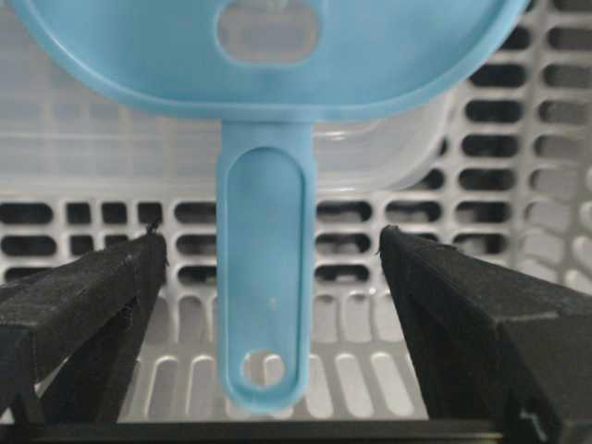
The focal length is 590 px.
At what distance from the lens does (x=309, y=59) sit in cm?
14.4

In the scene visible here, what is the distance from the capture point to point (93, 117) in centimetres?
23.4

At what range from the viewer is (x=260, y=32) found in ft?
0.477

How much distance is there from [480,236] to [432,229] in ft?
0.079

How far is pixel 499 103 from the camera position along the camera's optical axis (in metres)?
0.239

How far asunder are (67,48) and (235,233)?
0.062 m

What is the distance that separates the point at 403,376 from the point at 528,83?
0.129 m

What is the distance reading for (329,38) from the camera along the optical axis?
0.143 m

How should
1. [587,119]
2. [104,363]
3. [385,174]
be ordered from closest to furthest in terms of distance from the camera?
[104,363] < [385,174] < [587,119]

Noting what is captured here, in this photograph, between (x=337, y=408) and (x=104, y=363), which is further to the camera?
(x=337, y=408)

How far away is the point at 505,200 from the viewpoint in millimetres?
246

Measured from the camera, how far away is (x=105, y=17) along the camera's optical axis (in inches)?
5.57

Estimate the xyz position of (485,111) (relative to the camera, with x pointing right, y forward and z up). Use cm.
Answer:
(8.2, 24.0, 4.4)

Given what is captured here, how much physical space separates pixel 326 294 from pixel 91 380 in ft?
0.484

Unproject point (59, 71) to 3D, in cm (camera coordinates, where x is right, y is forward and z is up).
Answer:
(-8.8, 22.9, 5.7)

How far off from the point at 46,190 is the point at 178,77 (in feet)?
0.169

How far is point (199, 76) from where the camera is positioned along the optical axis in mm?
146

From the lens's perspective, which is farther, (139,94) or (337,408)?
(337,408)

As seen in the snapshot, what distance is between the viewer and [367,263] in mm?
257

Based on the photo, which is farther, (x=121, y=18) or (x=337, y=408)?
(x=337, y=408)

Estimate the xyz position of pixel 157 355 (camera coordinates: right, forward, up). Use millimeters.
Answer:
(-55, 254, -59)

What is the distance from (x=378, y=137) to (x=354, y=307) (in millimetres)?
124

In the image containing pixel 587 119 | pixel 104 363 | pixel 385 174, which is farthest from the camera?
pixel 587 119
